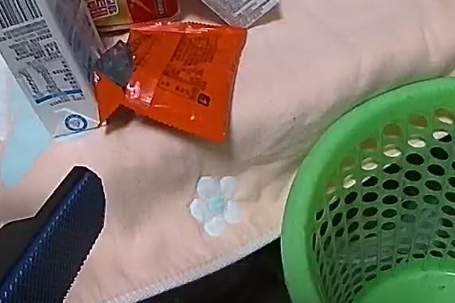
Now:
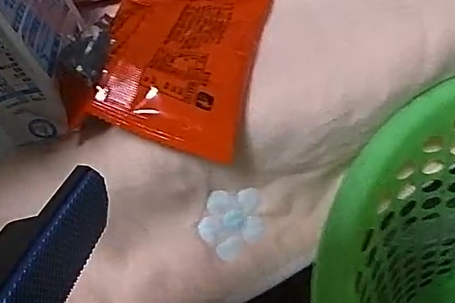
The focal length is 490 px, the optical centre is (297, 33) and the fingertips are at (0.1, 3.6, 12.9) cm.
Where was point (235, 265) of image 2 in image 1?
[219, 237]
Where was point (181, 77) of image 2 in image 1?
[186, 83]
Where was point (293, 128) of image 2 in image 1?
[264, 125]
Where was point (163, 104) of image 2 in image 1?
[174, 102]
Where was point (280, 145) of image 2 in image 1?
[254, 139]
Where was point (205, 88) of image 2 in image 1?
[204, 91]
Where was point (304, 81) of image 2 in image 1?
[270, 92]
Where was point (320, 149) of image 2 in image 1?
[283, 143]
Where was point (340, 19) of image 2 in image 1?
[296, 49]
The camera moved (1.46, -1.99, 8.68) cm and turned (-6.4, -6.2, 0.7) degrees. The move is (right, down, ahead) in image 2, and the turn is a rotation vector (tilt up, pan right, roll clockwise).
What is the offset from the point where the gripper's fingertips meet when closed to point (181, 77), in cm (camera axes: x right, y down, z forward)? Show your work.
In image 1: (186, 83)
Lens distortion: small
With the camera's turn undone = (186, 83) rotated by (6.4, 6.2, -0.7) degrees = (241, 29)
Disparity in x = 241 − 181 = 60 px
Pixels from centre = 241 − 297 = -56 px
Depth = (focal length × move right − pixels from centre × move ahead) / disparity = (490 × 1.46 − (-56) × 8.68) / 60 = (715.4 − (-486.08)) / 60 = 1201.48 / 60 = 20.0 cm
Right of the camera = (x − centre x) × depth / focal length = (181 − 297) × 20.0 / 490 = -4.7 cm
Down from the camera = (y − centre y) × depth / focal length = (77 − 33) × 20.0 / 490 = 1.8 cm
Offset = (right, down, depth) − fingertips = (-4.7, 1.8, 20.0) − (0.1, 3.6, 12.9) = (-4.8, -1.8, 7.1) cm
If I closed now, would that point be between the fingertips? no
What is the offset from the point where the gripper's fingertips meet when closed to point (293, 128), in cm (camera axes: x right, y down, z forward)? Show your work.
In image 1: (264, 125)
Lens distortion: small
With the camera's turn undone = (264, 125) rotated by (6.4, 6.2, -0.7) degrees = (318, 69)
Disparity in y = 69 − 128 = -59 px
Pixels from centre = 69 − 33 = 36 px
Depth = (focal length × move down − pixels from centre × move ahead) / disparity = (490 × (-1.99) − 36 × 8.68) / (-59) = (-975.1 − 312.48) / (-59) = -1287.58 / (-59) = 21.8 cm
Right of the camera = (x − centre x) × depth / focal length = (293 − 297) × 21.8 / 490 = -0.2 cm
Down from the camera = (y − centre y) × depth / focal length = (128 − 33) × 21.8 / 490 = 4.2 cm
Offset = (right, down, depth) − fingertips = (-0.2, 4.2, 21.8) − (0.1, 3.6, 12.9) = (-0.3, 0.6, 8.9) cm
If I closed now, would that point be between the fingertips? no
